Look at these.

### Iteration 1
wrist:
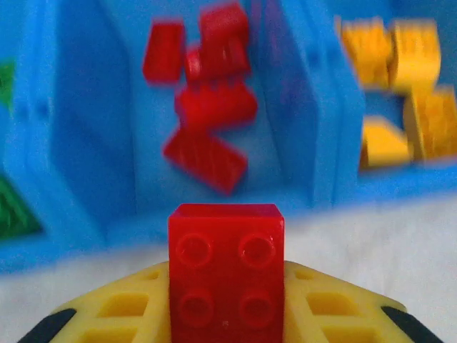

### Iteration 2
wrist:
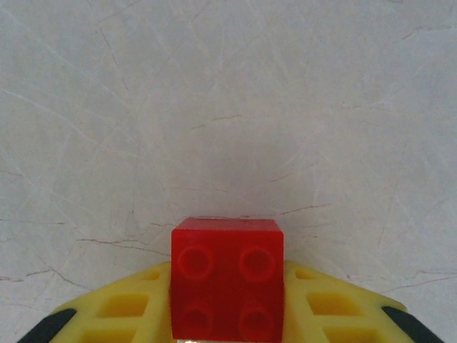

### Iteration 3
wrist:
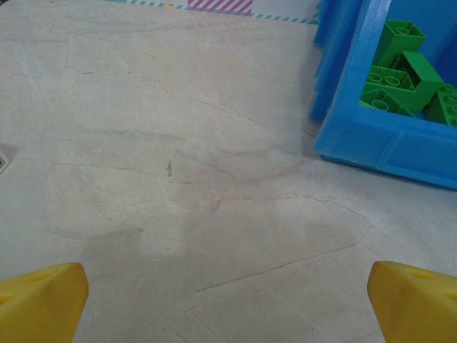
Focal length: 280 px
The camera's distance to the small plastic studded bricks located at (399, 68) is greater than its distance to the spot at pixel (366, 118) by 101 mm.
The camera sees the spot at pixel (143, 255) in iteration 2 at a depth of 99 mm.
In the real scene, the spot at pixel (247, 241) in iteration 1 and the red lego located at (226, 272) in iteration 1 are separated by 10 mm, point to point.
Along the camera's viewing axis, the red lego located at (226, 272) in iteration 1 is 72 mm out.
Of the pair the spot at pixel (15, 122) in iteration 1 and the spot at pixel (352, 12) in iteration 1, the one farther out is the spot at pixel (352, 12) in iteration 1.
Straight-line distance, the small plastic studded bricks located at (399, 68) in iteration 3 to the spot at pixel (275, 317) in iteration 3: 247 mm.
